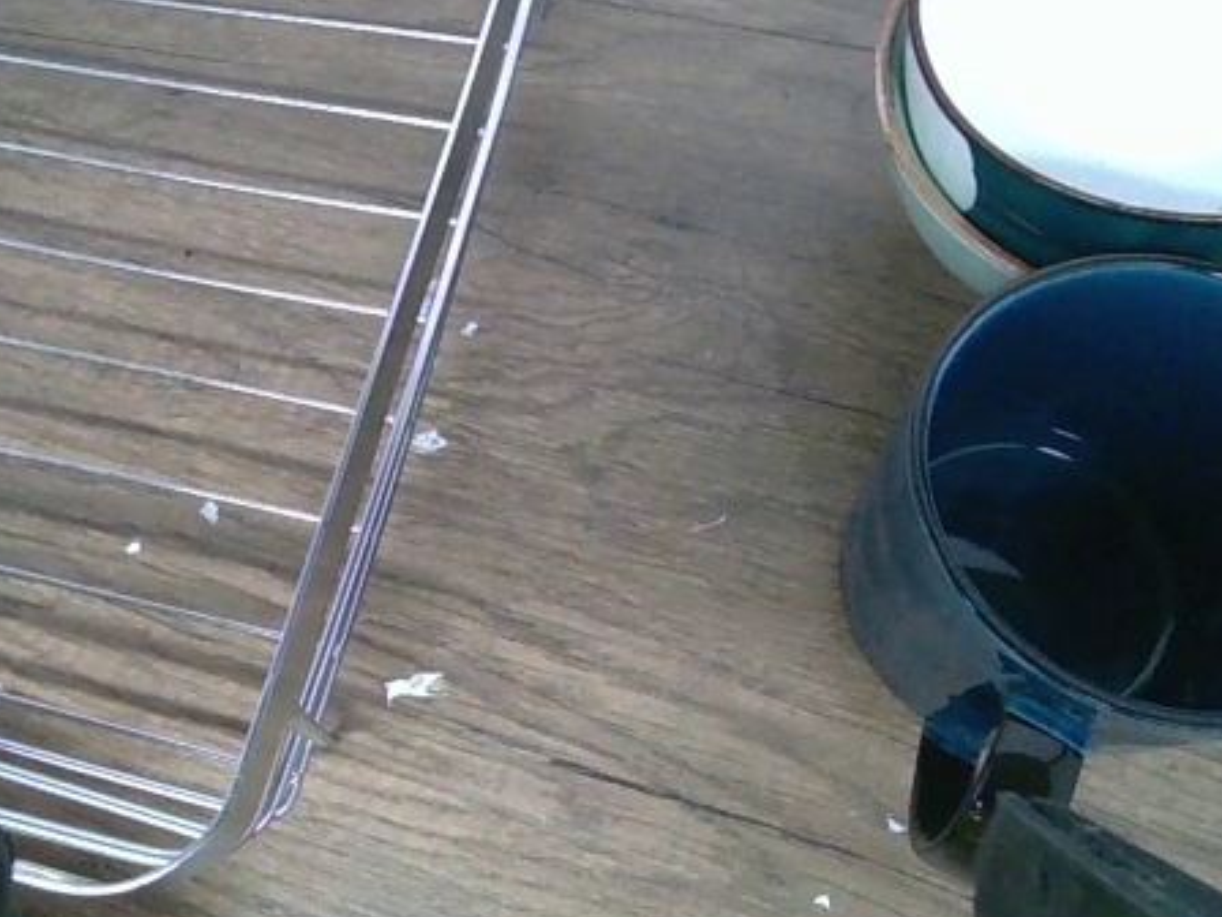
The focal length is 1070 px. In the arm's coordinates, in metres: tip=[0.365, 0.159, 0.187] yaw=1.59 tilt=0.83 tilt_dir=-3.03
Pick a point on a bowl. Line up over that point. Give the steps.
Bowl: pixel (1130, 55)
Going straight down, the gripper lands at: (555, 891)
Error right in the image ≈ 0.124 m
Error up in the image ≈ 0.159 m
Image right, in the arm's axes = (cos(yaw), sin(yaw)) = (cos(1.59), sin(1.59)) = (-0.019, 1.000)
Image up, in the arm's axes = (-sin(yaw), cos(yaw)) = (-1.000, -0.019)
Move = error right × image right + error up × image up = 0.124 × (-0.019, 1.000) + 0.159 × (-1.000, -0.019) = (-0.161, 0.121) m
Goal = tip + move = (0.365, 0.159) + (-0.161, 0.121) = (0.204, 0.280) m
Length of the move = √((-0.161)² + 0.121²) = 0.201 m
Lined up before moving (within 0.02 m)? 0.201 ≥ 0.02, so no
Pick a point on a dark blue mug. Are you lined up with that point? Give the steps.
Dark blue mug: pixel (1100, 530)
Going straight down, the gripper lands at: (555, 891)
Error right in the image ≈ 0.136 m
Error up in the image ≈ 0.083 m
Image right, in the arm's axes = (cos(yaw), sin(yaw)) = (cos(1.59), sin(1.59)) = (-0.019, 1.000)
Image up, in the arm's axes = (-sin(yaw), cos(yaw)) = (-1.000, -0.019)
Move = error right × image right + error up × image up = 0.136 × (-0.019, 1.000) + 0.083 × (-1.000, -0.019) = (-0.086, 0.134) m
Goal = tip + move = (0.365, 0.159) + (-0.086, 0.134) = (0.279, 0.293) m
Length of the move = √((-0.086)² + 0.134²) = 0.159 m
Lined up (within 0.02 m)? 0.159 ≥ 0.02, so no
